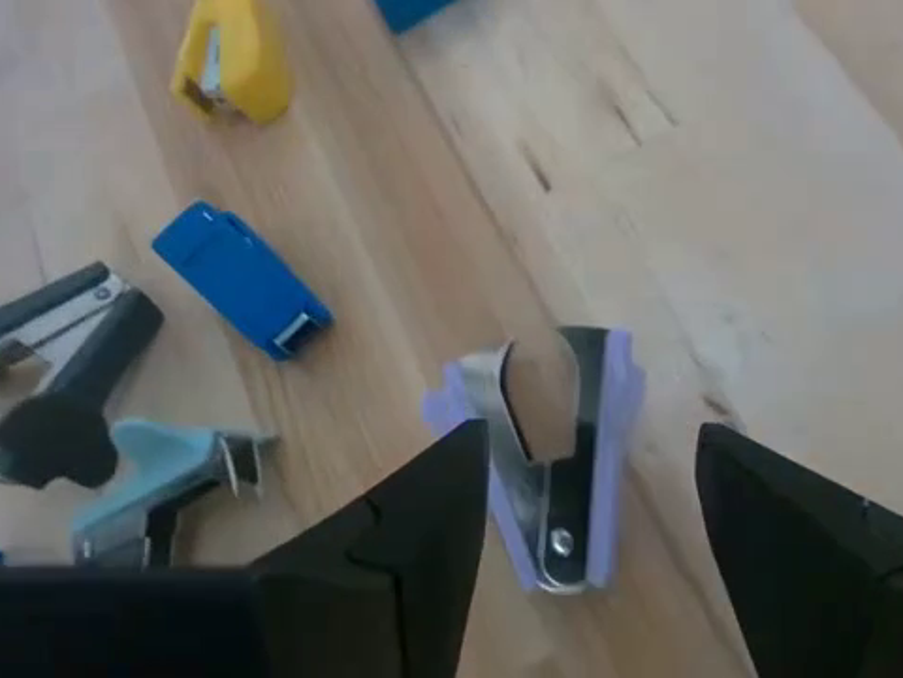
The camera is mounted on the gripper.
**If the blue mini stapler located at (239, 281) were nudged slightly to the left in the image, would the gap between it and the lilac staple remover located at (570, 494) in the photo shrink?**
no

**Answer true or false: the blue mini stapler located at (239, 281) is to the right of the lilac staple remover located at (570, 494).**
false

